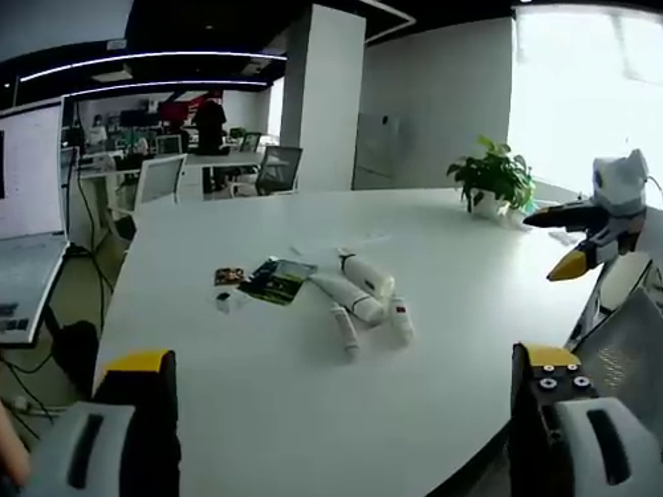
Operator: Range to point <444, 381>?
Robot: 1.1 ft.
Operator: What is the depth value of point <326, 145>?
Robot: 10.1 ft.
Operator: Which has more distance from the camera: point <336, 252> or point <276, 406>?
Robot: Point <336, 252>.
Operator: depth check: point <304, 121> beyond point <230, 78>?
Robot: No.
Operator: What's the camera depth reading for point <552, 198>?
Robot: 6.2 ft.
Operator: Any idea how far point <336, 252> is from point <444, 381>?
Robot: 1.5 ft.
